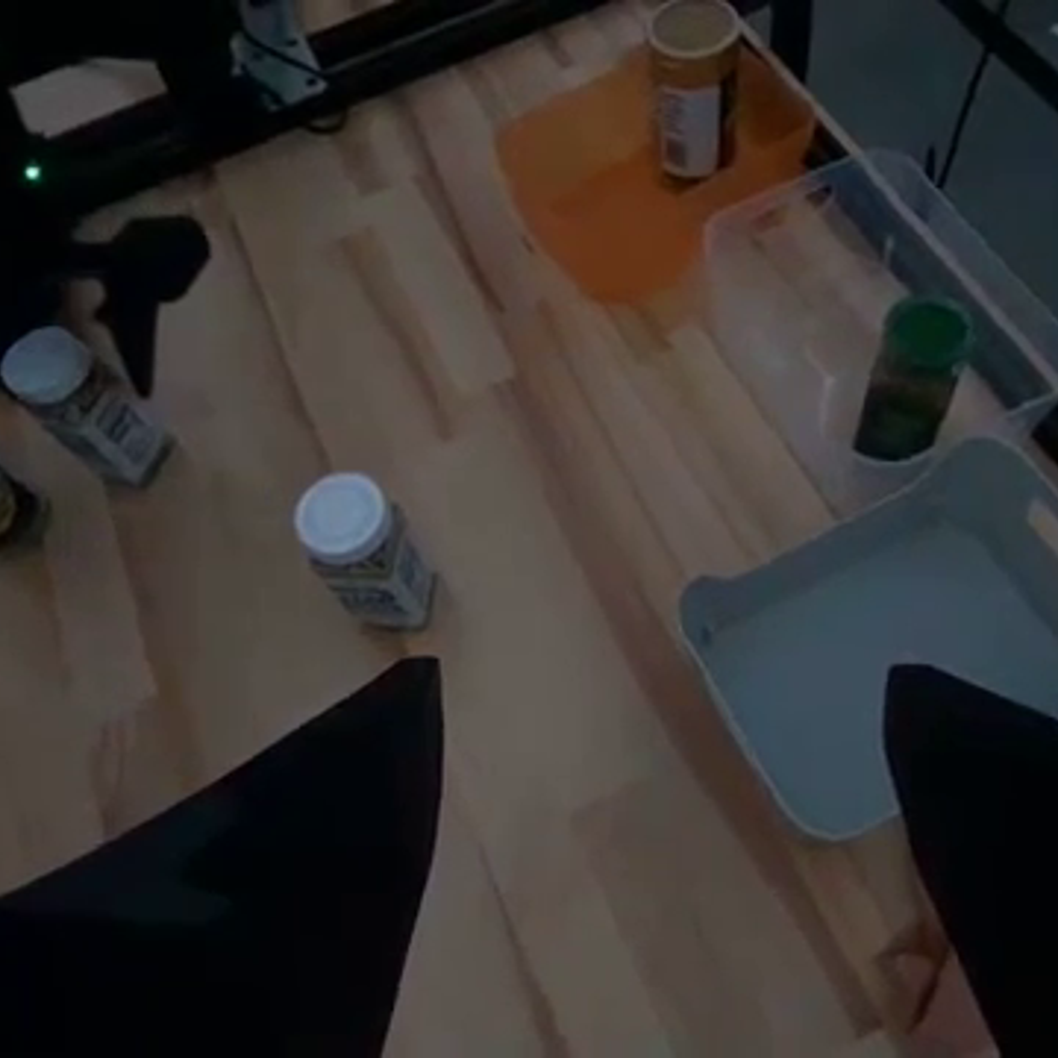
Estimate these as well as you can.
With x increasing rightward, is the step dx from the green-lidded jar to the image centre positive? no
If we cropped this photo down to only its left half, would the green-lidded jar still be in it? no
